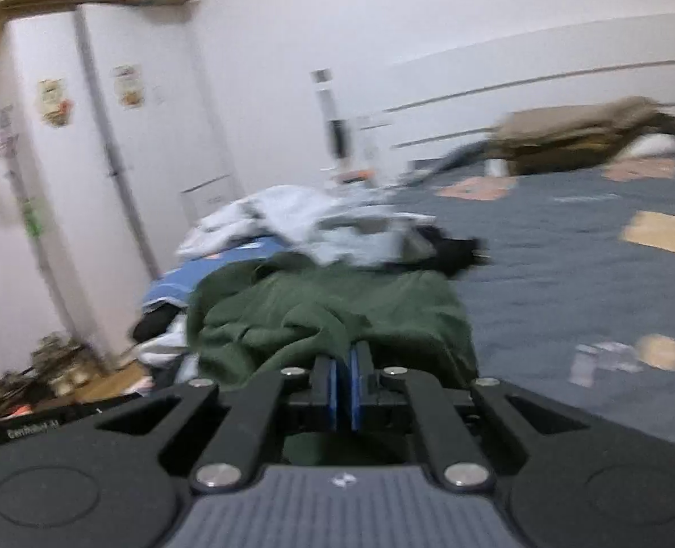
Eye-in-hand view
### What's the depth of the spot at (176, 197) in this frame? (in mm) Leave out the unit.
2127

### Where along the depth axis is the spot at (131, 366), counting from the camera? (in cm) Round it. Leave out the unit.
185

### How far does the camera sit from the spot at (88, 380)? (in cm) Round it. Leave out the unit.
179

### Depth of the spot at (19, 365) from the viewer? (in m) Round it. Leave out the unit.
1.70

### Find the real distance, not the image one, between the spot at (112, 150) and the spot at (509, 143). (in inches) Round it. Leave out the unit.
68

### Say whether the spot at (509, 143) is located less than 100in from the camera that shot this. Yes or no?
yes

